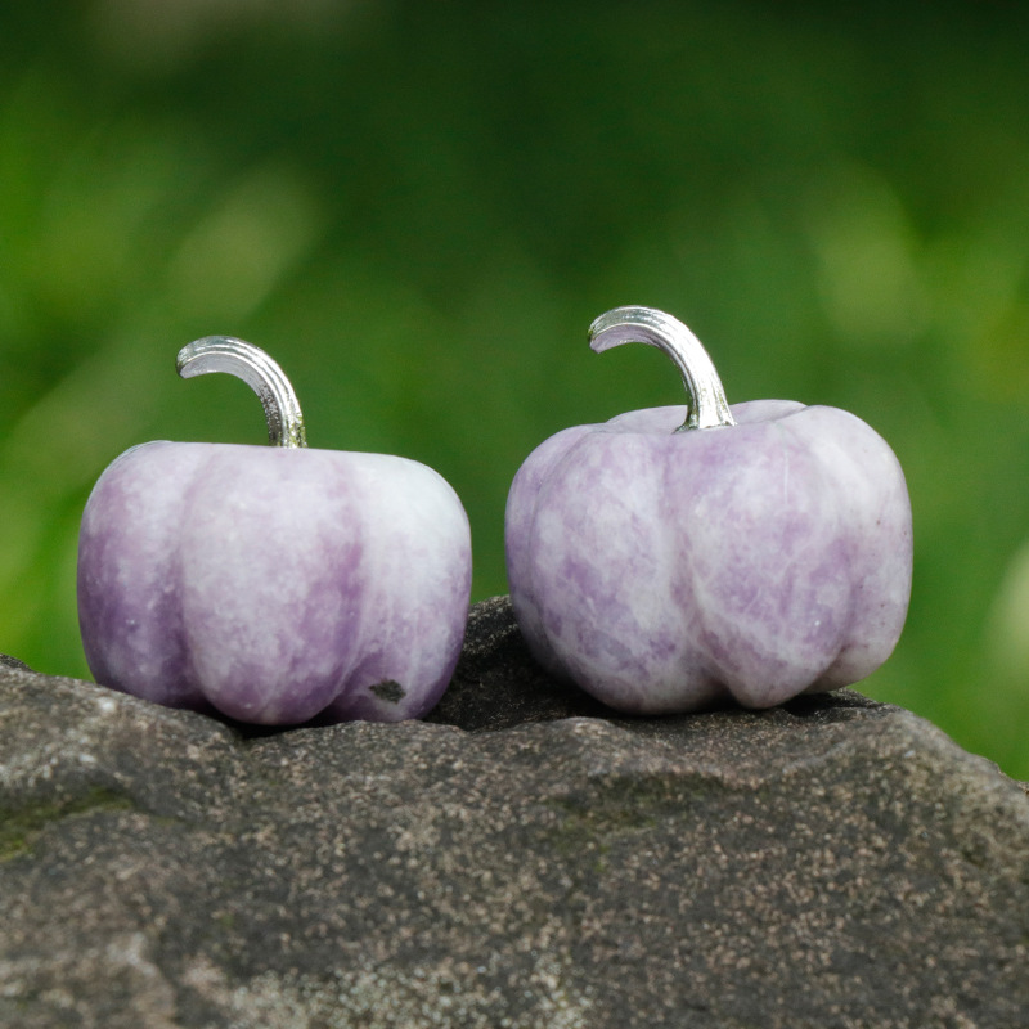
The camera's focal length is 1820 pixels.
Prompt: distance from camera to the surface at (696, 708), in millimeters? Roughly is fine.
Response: about 143 mm

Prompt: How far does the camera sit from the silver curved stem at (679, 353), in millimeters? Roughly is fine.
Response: about 148 mm

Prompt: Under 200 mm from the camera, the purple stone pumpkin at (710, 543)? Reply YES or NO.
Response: YES

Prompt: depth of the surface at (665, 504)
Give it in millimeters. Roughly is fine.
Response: about 138 mm

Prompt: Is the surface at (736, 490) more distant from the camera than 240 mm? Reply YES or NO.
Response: NO

